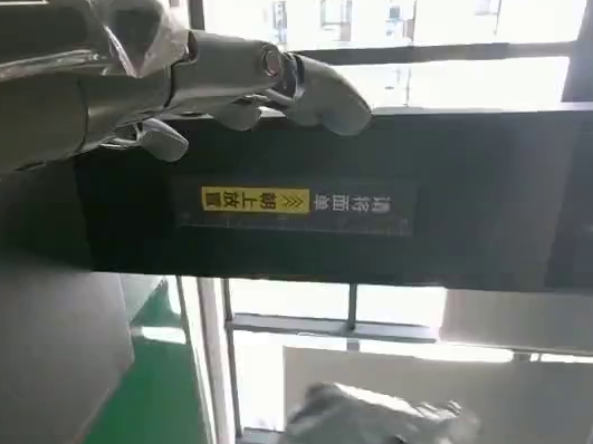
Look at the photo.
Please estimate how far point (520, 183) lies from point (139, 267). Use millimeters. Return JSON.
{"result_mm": 336}

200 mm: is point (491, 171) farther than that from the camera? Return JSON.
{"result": true}

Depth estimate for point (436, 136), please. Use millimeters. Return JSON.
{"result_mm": 368}

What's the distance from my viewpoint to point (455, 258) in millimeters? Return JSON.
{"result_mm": 403}

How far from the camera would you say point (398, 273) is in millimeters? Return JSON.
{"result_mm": 415}

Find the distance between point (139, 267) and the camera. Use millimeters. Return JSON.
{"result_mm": 451}

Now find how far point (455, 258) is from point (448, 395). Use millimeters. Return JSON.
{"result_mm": 3021}

